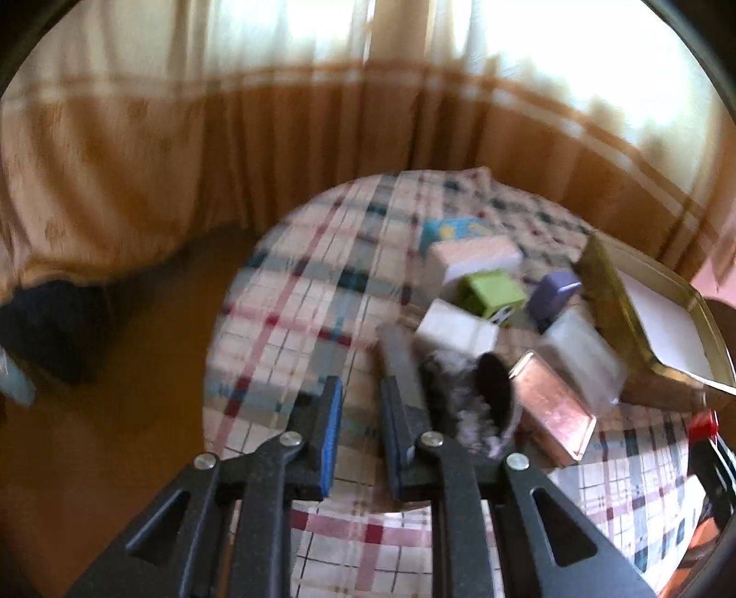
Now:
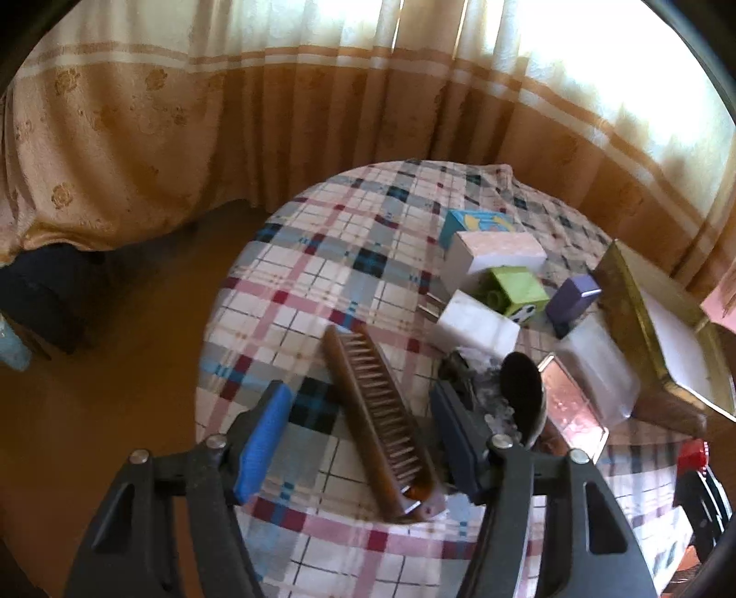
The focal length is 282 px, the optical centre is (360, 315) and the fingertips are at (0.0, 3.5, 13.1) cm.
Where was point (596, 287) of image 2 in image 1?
[576, 280]
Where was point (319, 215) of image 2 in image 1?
[303, 238]
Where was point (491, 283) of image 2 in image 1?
[467, 289]
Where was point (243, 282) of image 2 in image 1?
[237, 307]
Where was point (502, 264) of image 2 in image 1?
[477, 270]
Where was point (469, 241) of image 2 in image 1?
[444, 250]
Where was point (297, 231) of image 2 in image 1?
[284, 254]
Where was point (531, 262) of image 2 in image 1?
[506, 265]
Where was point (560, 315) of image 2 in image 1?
[541, 311]
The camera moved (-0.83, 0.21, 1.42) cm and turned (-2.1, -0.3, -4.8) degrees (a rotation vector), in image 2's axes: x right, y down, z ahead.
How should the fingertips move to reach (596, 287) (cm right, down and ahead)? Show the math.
Same point in image 1: (576, 280)
Lens distortion: too large to triangulate
Depth ≈ 16.7 cm
Right of the camera ≈ 19.1 cm
Down from the camera ≈ -2.2 cm
Offset = (right, down, depth) - fingertips = (19.1, -2.2, 16.7) - (0.0, 3.5, 13.1) = (19.1, -5.7, 3.6) cm
Would the fingertips close on that exact spot? no
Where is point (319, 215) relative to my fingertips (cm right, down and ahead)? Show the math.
Same point in image 1: (303, 238)
Lens distortion: small
Without the rotation = (303, 238) rotated by (2.1, 0.3, 4.8) degrees = (311, 222)
Shift in x = 311 - 319 = -8 px, too small to triangulate
Depth ≈ 21.4 cm
Right of the camera ≈ -3.3 cm
Down from the camera ≈ -7.9 cm
Offset = (right, down, depth) - fingertips = (-3.3, -7.9, 21.4) - (0.0, 3.5, 13.1) = (-3.3, -11.4, 8.3) cm
Would the fingertips close on that exact spot? no
